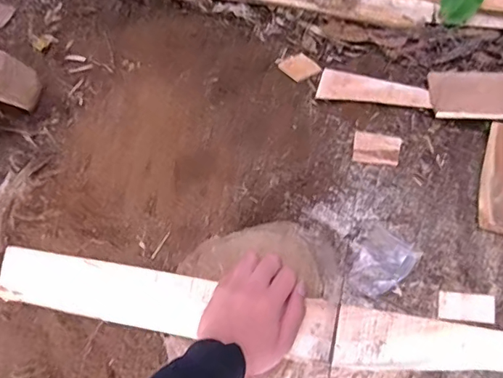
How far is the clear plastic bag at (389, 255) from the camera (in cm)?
65.9
